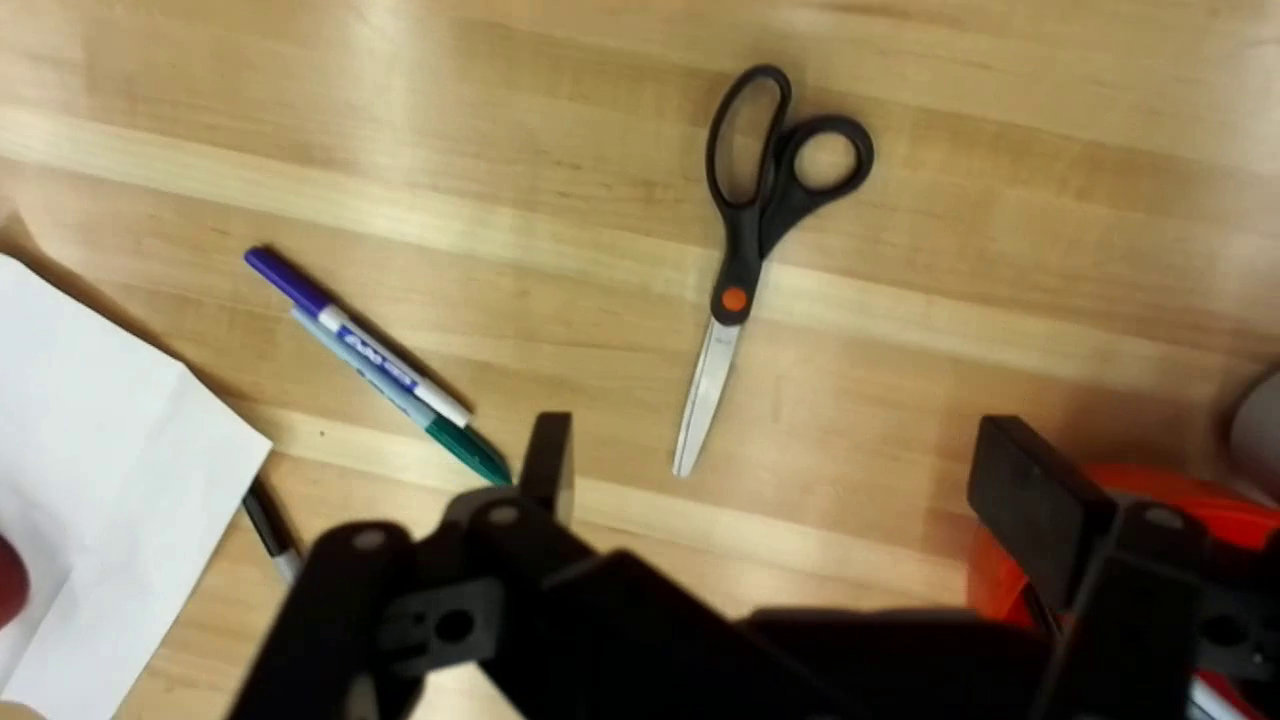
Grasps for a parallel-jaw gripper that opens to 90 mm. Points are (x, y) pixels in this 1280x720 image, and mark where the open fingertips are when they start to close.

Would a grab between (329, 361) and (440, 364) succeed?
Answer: No

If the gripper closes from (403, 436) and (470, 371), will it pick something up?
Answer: Yes

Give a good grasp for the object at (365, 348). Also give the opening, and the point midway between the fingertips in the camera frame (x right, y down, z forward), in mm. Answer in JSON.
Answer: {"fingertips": [[360, 386], [405, 333]], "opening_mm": 40, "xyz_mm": [-132, 0, 375]}

